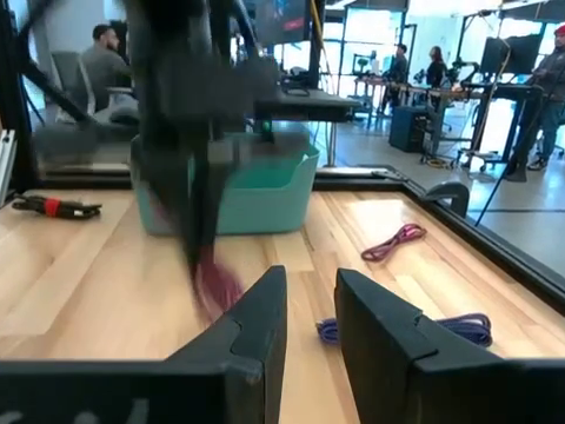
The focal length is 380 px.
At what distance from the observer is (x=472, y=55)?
4.987 m

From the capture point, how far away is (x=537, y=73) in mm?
4136

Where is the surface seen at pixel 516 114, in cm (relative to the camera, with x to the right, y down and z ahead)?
(268.3, -111.4, 437.0)

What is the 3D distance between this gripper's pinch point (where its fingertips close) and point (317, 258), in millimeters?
401

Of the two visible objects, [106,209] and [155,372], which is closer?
[155,372]

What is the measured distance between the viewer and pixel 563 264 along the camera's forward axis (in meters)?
2.465

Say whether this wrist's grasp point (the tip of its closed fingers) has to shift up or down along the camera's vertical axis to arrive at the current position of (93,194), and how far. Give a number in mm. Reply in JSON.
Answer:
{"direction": "up", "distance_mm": 49}

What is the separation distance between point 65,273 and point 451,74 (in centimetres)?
541.7

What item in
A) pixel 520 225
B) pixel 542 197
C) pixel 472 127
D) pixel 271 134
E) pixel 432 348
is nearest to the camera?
pixel 432 348

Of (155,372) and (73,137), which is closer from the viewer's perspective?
(155,372)

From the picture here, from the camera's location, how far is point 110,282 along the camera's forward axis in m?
0.426

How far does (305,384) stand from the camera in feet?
1.007

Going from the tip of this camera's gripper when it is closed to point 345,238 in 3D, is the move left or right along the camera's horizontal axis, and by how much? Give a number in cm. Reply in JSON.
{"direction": "right", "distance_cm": 8.4}

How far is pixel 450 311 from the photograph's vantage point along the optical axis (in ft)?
1.357

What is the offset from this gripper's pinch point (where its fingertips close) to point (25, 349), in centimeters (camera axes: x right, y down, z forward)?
(-23.1, 9.9, 21.2)

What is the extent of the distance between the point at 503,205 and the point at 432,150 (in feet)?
5.576

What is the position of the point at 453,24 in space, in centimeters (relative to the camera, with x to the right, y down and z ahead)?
(229.7, -251.8, 510.1)

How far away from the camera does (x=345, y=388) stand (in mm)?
306

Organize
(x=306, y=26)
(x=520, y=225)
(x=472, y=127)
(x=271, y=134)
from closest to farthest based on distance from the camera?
(x=271, y=134), (x=306, y=26), (x=520, y=225), (x=472, y=127)

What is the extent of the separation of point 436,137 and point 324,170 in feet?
15.178

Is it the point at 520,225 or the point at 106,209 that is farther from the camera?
the point at 520,225

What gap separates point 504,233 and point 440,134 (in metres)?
2.522

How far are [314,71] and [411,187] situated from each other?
0.866m

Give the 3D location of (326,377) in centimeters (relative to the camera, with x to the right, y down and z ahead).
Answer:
(3.7, 13.7, 31.5)

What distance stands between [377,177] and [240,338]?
80.1 centimetres

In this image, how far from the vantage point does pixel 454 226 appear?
0.619 metres

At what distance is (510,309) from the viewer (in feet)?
1.388
